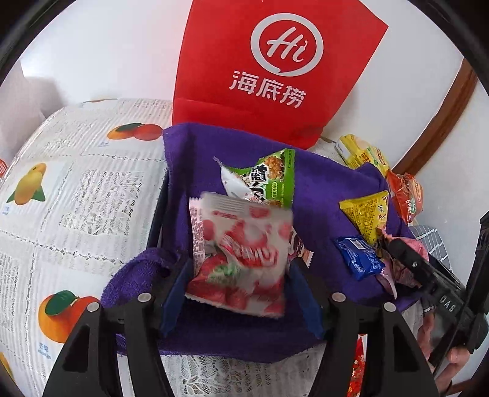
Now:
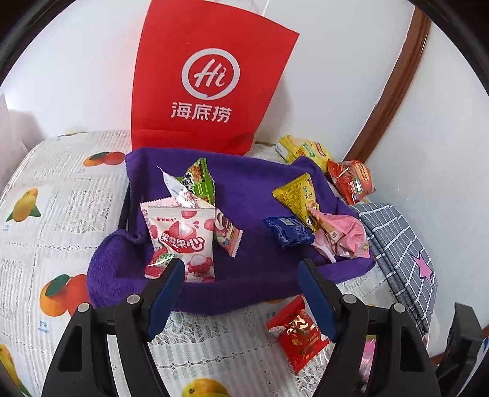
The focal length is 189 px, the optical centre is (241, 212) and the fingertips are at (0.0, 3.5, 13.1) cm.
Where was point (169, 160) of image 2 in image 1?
[224, 143]
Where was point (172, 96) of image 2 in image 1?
[235, 62]
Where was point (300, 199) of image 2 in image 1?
[372, 219]
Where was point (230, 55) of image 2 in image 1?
[314, 27]
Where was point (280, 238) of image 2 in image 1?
[353, 266]
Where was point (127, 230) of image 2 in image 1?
[161, 245]
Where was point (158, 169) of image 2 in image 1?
[211, 157]
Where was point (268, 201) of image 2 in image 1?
[334, 214]
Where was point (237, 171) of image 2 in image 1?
[304, 170]
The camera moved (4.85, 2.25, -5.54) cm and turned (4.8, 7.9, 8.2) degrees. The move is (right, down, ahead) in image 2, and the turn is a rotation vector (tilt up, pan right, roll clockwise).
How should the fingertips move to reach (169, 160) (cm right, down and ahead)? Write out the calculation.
In image 1: (224, 143)
Lens distortion: too large to triangulate
Depth: about 25.4 cm
Right of the camera: about -10.5 cm
Down from the camera: about -7.7 cm
From the fingertips = (right, down, depth) - fingertips = (-10.5, -7.7, 25.4) - (0.0, 3.5, 13.1) = (-10.5, -11.2, 12.3) cm
Between the fingers? no
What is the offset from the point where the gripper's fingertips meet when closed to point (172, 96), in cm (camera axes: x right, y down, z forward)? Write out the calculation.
In image 1: (235, 62)
Lens distortion: too large to triangulate
Depth: about 22.4 cm
Right of the camera: about -10.1 cm
Down from the camera: about -17.1 cm
From the fingertips = (right, down, depth) - fingertips = (-10.1, -17.1, 22.4) - (0.0, 3.5, 13.1) = (-10.1, -20.6, 9.3) cm
Between the fingers? no
